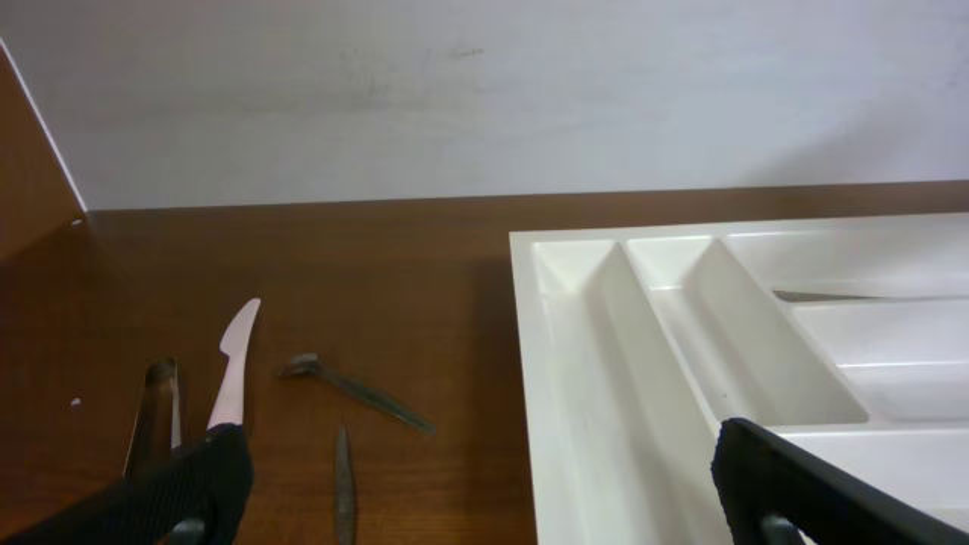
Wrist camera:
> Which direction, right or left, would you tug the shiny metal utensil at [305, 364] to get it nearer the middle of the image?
Right
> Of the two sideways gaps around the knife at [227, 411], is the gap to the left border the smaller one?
Yes
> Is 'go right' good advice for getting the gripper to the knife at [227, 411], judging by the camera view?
No
